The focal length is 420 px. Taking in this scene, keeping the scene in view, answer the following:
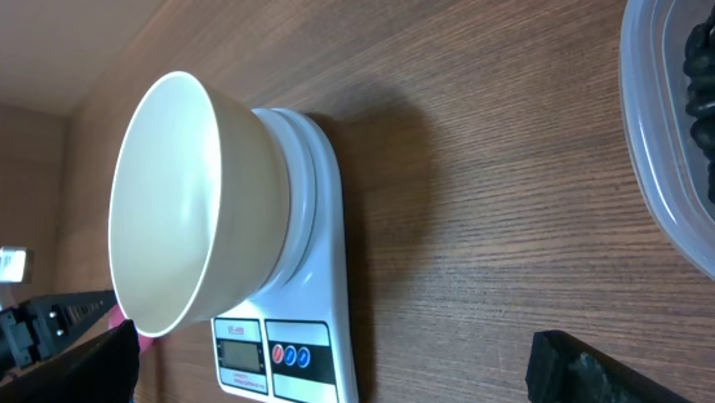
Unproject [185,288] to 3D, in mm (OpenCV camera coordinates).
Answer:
(-129, 65, 308)

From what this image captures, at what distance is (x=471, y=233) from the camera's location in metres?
0.227

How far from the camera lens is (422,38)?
0.259 metres

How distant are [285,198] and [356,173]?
0.055 metres

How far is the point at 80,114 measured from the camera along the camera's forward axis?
2.641 feet

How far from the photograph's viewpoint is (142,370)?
0.492 meters

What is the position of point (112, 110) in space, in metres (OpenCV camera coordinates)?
(-0.402, -0.150, 0.666)

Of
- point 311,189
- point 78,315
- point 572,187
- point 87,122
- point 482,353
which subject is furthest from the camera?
point 87,122

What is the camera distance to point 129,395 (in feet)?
0.298

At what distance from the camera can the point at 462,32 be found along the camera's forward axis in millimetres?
241

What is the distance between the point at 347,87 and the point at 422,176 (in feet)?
0.311

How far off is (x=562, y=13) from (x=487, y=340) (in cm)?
16.6

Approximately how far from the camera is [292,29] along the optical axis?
1.157 feet

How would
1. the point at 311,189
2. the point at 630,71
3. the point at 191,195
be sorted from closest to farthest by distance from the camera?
1. the point at 630,71
2. the point at 311,189
3. the point at 191,195

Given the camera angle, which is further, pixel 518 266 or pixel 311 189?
pixel 311 189

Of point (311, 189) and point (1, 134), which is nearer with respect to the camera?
point (311, 189)

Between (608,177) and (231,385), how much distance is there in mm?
302

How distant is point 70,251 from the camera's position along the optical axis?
29.98 inches

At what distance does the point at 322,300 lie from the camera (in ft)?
0.866

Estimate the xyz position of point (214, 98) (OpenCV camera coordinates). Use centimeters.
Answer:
(-8.0, -5.7, 22.9)

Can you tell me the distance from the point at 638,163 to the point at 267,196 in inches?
6.96

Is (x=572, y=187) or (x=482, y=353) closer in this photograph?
(x=572, y=187)

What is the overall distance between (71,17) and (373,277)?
61.2 cm
